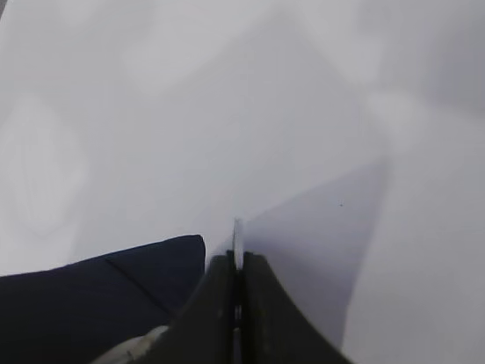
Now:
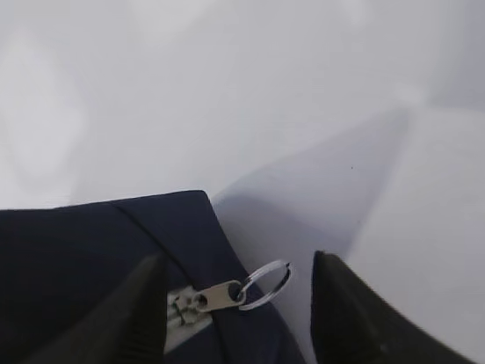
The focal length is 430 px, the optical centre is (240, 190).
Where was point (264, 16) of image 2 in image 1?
[252, 76]
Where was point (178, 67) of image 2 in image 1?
[177, 122]
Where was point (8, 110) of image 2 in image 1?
[15, 167]
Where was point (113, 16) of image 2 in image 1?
[116, 79]
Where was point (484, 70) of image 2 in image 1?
[442, 117]
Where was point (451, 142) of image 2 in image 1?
[420, 179]
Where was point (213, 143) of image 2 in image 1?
[211, 189]
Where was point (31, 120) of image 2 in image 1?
[38, 175]
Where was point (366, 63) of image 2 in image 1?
[343, 114]
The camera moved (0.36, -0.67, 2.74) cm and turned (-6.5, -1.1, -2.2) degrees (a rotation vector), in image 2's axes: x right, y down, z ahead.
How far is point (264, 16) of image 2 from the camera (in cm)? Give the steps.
In image 1: (252, 76)
Lens distortion: small
With the camera's turn undone = (252, 76) rotated by (6.5, 1.1, 2.2) degrees = (266, 23)
Disparity in y = 23 - 16 = 7 px, too small to triangulate
Depth ≈ 27.9 cm
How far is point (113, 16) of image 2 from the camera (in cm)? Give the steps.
In image 1: (116, 79)
Lens distortion: small
With the camera's turn undone = (116, 79) rotated by (6.5, 1.1, 2.2) degrees = (126, 21)
Disparity in x = 126 - 113 = 13 px
Pixels from centre = 126 - 240 = -114 px
Depth = (focal length · move right - pixels from centre · move ahead) / disparity = (430 · 0.36 - (-114) · 2.74) / 13 = (154.8 - (-312.36)) / 13 = 467.16 / 13 = 35.9 cm
